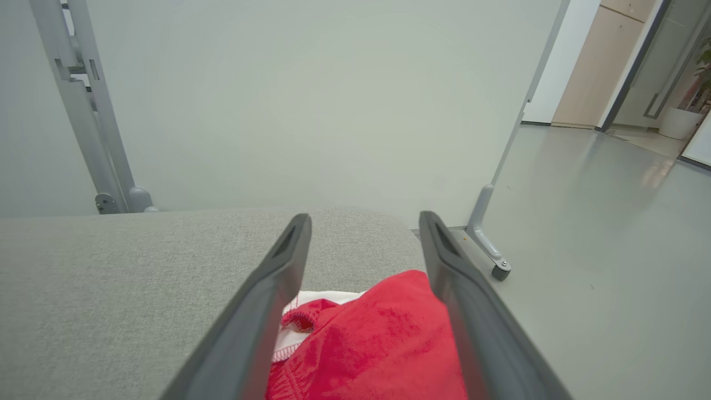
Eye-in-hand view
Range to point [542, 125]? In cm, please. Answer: Approximately 311.7 cm.
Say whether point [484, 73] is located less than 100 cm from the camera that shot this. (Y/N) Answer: Y
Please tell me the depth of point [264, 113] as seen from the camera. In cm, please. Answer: Approximately 58.8 cm.
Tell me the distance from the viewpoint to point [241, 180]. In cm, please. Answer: Estimated at 65.0 cm.
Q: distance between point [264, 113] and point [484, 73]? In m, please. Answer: The distance is about 0.534 m.
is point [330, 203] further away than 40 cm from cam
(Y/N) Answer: Y
